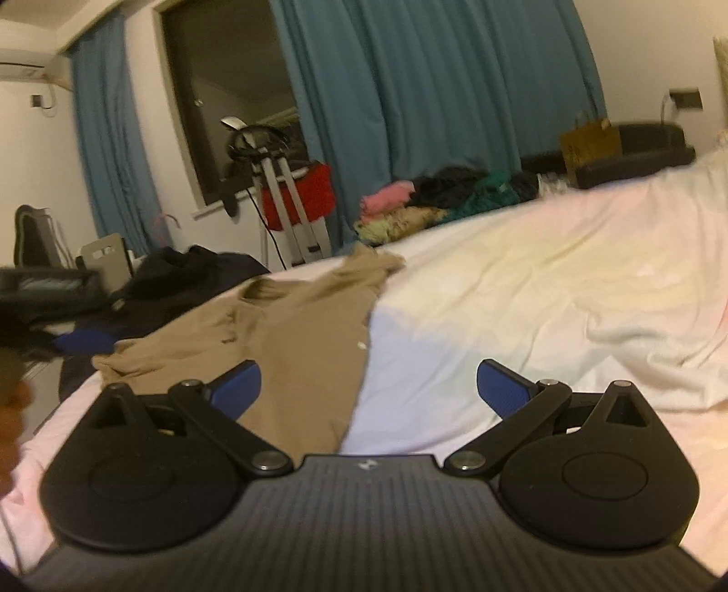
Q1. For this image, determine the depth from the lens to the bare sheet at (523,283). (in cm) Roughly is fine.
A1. 39 centimetres

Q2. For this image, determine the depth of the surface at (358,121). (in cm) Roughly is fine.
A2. 146 centimetres

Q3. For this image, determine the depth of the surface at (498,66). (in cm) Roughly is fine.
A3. 137 centimetres

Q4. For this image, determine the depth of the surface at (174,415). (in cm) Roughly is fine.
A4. 7 centimetres

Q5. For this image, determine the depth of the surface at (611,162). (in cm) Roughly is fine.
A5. 88 centimetres

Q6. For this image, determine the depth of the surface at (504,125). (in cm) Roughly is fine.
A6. 148 centimetres

